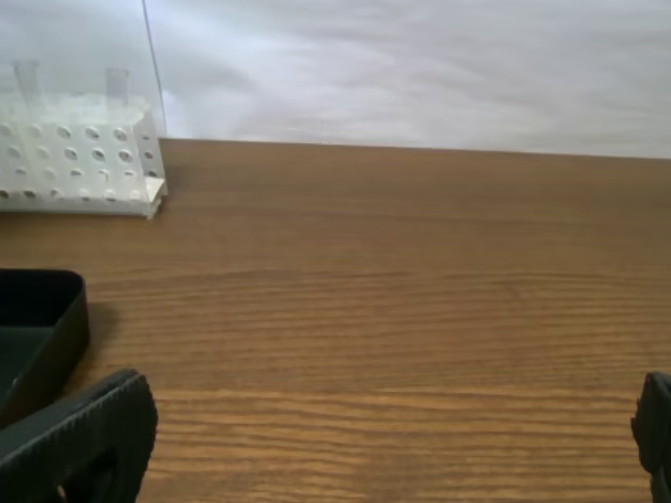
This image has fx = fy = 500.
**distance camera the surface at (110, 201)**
46.1 centimetres

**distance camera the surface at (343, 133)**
61.4 centimetres

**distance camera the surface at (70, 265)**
40.9 centimetres

